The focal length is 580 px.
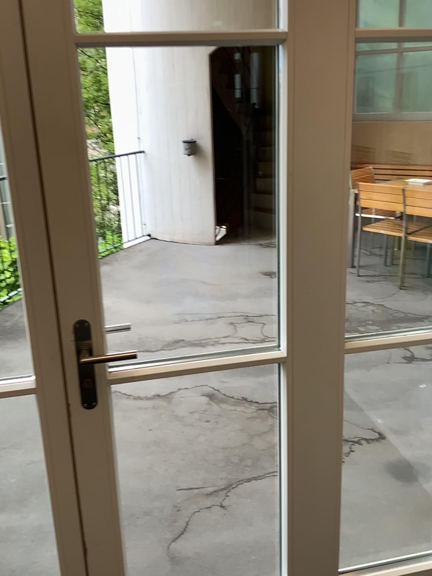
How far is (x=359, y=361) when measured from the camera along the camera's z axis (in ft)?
9.54

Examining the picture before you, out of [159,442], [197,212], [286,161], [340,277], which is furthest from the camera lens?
[197,212]

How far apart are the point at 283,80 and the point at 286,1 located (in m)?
0.17

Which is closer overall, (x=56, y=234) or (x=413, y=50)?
(x=56, y=234)

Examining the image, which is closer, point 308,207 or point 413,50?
point 308,207

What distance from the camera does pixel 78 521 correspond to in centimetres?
152

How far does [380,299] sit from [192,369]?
4.92 feet

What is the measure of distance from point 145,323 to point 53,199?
292 cm

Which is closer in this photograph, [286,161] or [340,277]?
[286,161]

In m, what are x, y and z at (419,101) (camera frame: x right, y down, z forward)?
(0.77, -0.71, 2.17)

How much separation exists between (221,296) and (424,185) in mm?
2409

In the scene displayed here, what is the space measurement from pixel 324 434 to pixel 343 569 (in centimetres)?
54

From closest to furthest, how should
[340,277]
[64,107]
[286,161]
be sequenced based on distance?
[64,107]
[286,161]
[340,277]

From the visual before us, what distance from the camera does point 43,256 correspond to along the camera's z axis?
128cm

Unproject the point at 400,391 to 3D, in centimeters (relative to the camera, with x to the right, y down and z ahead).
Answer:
(80, 45, 253)

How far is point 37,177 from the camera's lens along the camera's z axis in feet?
4.06

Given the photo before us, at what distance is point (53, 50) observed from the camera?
3.82 ft

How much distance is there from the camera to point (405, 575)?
6.07ft

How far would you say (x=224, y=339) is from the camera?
157 inches

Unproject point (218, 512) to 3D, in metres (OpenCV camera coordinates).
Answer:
(0.01, 0.89, 2.32)

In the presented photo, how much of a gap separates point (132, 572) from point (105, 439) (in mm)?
800

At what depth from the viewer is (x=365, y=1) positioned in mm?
2438

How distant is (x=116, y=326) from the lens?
4081 mm
